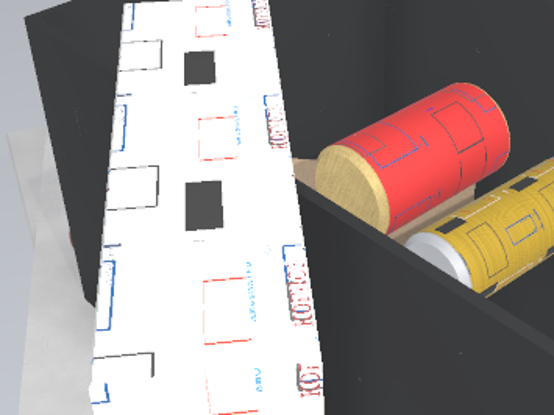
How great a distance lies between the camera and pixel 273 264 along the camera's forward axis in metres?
0.28

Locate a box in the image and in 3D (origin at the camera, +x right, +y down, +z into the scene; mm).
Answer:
[208, 314], at (-17, 27, 268)

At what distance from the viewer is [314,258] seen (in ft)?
1.63

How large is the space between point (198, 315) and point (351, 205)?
1.275ft

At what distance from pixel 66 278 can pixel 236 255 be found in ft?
1.71

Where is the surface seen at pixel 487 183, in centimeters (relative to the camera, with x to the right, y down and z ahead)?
(16.6, -1.9, 82.4)

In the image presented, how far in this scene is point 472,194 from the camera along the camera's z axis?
0.70 metres

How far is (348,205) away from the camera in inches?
25.69

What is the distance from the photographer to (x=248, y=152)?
326 millimetres

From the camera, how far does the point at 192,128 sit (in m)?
0.34

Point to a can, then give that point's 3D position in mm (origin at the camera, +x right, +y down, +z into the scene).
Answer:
(512, 225), at (136, 10, 601)

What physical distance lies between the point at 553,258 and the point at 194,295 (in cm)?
54.5

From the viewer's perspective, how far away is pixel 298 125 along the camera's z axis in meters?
0.82

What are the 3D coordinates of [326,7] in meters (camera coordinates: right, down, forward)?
(0.037, -0.149, 0.787)

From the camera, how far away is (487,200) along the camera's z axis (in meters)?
0.62
